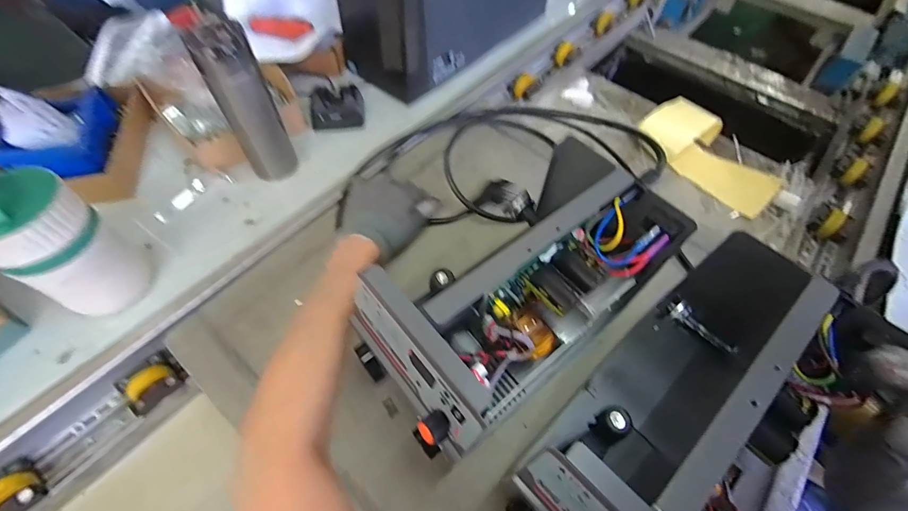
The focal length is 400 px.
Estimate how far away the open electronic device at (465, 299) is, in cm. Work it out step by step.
Endpoints: (401, 389), (631, 174)
Actual size ≈ 31.6 cm
Apparent size = sqrt((631 - 401)^2 + (389 - 174)^2) = 315 px
Depth = focal length * actual size / apparent size = 400 * 31.6 / 315 = 40.1 cm
